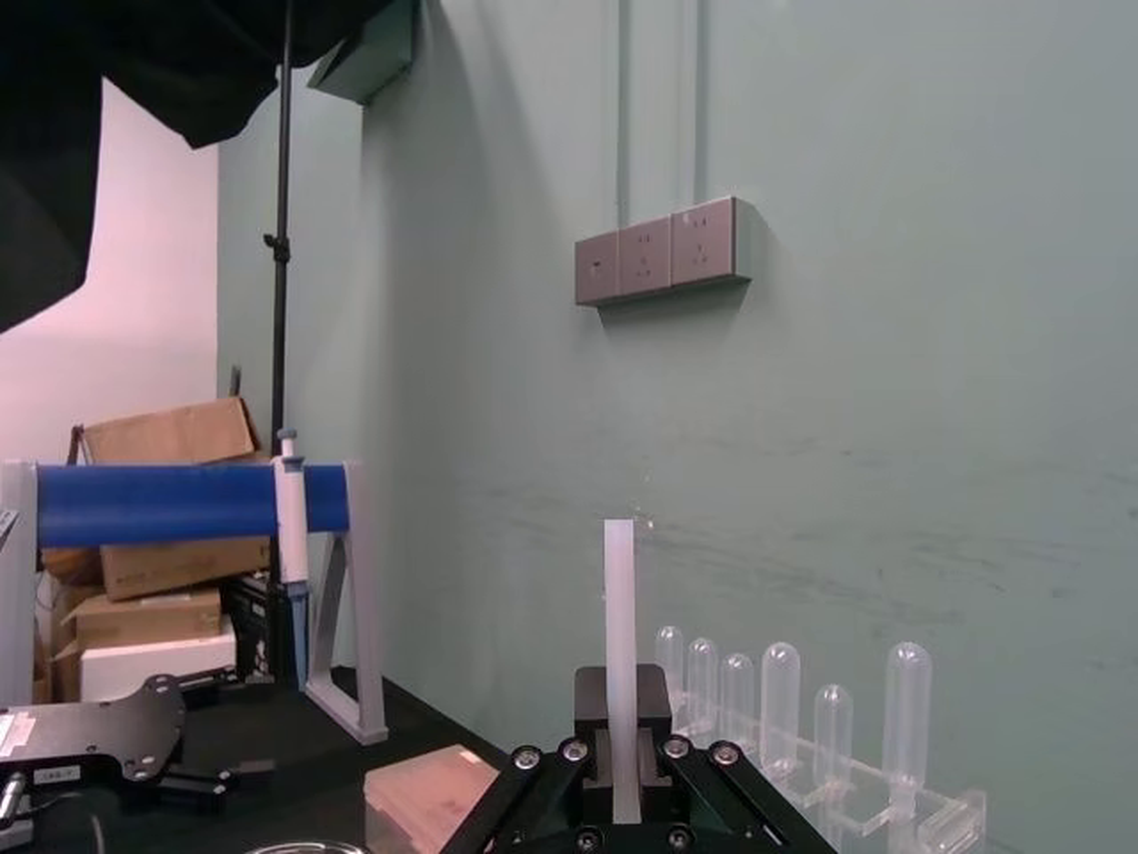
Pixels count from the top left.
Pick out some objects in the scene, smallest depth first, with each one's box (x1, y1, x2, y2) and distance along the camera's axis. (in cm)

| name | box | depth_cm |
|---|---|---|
| clear plastic test tube | [882, 642, 932, 815] | 24.9 |
| clear test tube rack | [656, 626, 987, 854] | 25.9 |
| clear plastic test tube | [813, 685, 852, 790] | 26.1 |
| clear plastic test tube | [759, 642, 800, 777] | 27.6 |
| clear plastic test tube | [720, 653, 756, 754] | 29.8 |
| clear plastic test tube | [688, 637, 718, 747] | 31.9 |
| clear plastic test tube | [654, 626, 686, 717] | 33.8 |
| cardboard box | [365, 745, 498, 854] | 48.8 |
| wall power socket | [574, 197, 765, 306] | 78.9 |
| black light stand | [263, 0, 293, 455] | 115.9 |
| white box | [80, 617, 236, 701] | 153.0 |
| cardboard box | [66, 589, 220, 649] | 164.0 |
| cardboard box | [84, 397, 268, 601] | 177.8 |

